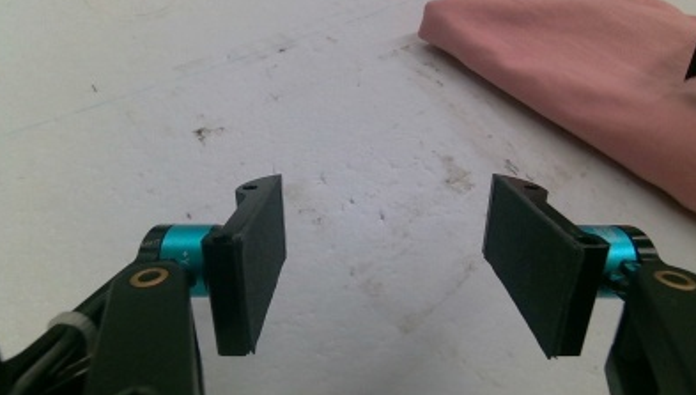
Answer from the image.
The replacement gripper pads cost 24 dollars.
<question>Range to pixel (551, 307)?</question>
<answer>Around 7.7 cm.</answer>
<question>distance from camera to pixel (149, 121)?</question>
<answer>Around 17.2 cm.</answer>
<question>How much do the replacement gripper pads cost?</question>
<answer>The replacement gripper pads cost 24 dollars.</answer>
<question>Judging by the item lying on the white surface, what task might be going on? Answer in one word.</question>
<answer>Folding</answer>
<question>Distance of the pink cloth at (587, 68) from the lens?</question>
<answer>Around 20.5 cm.</answer>
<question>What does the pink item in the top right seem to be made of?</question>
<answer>Fabric</answer>
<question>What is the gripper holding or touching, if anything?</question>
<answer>Nothing</answer>
